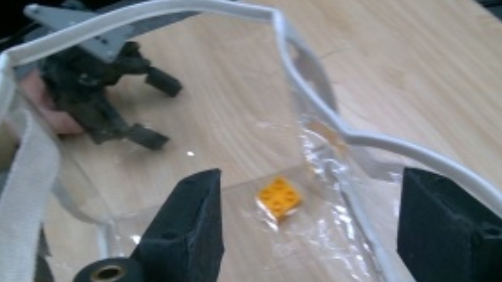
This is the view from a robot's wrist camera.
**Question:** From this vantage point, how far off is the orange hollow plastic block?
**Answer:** 14.5 inches

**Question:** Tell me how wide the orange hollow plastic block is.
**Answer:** 1.3 inches

